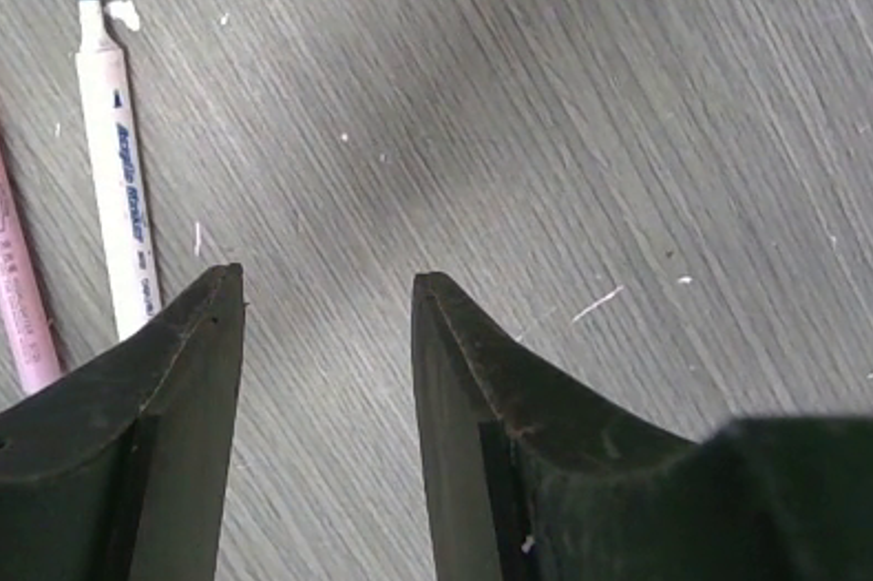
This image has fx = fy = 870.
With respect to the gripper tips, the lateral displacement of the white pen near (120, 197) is 57 millimeters left.
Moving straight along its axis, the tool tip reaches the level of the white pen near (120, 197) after 66 millimeters.
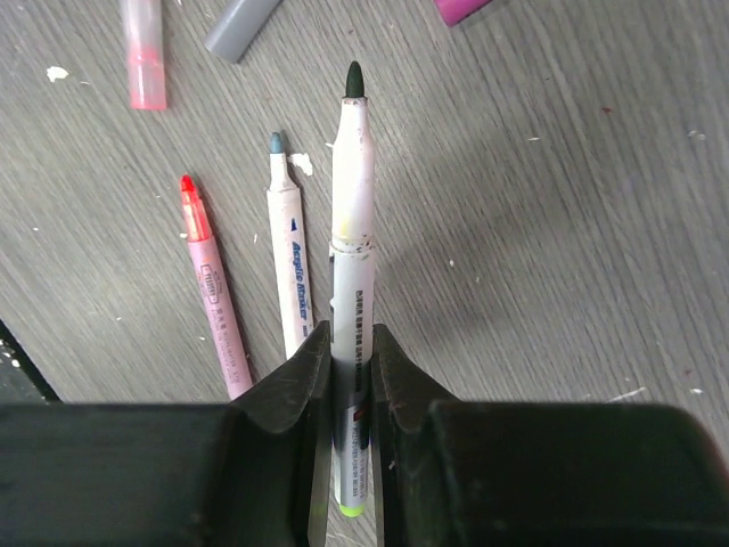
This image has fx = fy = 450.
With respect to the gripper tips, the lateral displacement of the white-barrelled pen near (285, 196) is 25 millimeters left.
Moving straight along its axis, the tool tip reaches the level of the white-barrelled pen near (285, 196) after 47 millimeters.
